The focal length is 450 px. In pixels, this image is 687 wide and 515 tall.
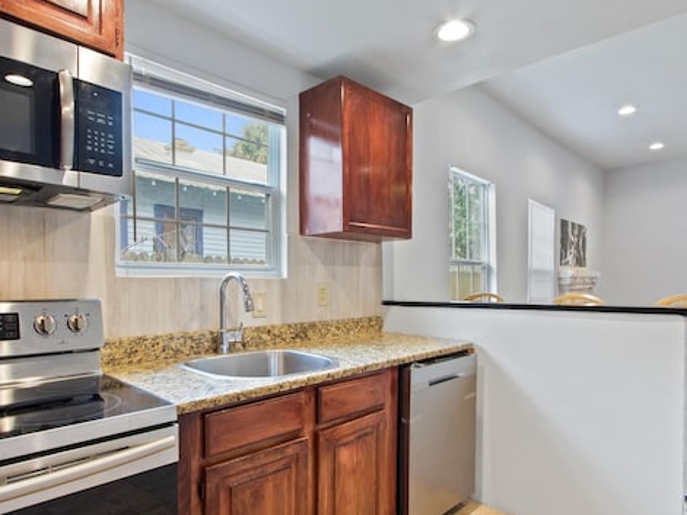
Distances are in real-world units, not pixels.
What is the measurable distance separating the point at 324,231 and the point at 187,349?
0.89m

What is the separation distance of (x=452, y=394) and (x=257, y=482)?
3.67 feet

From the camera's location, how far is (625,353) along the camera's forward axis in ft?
6.54

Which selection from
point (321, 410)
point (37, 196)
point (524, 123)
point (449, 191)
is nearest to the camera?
point (37, 196)

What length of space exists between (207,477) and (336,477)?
0.58 meters

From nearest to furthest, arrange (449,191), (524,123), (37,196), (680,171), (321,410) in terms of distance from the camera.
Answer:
(37,196), (321,410), (449,191), (524,123), (680,171)

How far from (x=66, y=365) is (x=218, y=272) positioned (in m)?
0.80

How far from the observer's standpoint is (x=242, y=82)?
2.18 m

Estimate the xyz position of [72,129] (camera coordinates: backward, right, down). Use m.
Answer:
(-1.19, -0.74, -0.35)

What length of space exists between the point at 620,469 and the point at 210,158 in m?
2.30

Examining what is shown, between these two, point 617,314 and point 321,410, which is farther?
point 617,314

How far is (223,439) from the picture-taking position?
130 cm

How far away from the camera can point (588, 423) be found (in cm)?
208

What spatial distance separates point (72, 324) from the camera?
141cm

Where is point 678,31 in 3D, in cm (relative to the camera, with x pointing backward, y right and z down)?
(-312, 217, -146)

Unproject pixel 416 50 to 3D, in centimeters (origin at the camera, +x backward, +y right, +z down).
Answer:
(-223, 34, -100)

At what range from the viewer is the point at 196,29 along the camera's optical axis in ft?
6.51

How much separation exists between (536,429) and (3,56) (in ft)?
8.23

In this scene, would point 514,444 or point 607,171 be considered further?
point 607,171

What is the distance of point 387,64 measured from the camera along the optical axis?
7.79 feet

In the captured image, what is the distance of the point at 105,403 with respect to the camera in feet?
3.78

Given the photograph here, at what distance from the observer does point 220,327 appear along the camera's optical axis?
192 centimetres

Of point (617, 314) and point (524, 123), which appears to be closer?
point (617, 314)
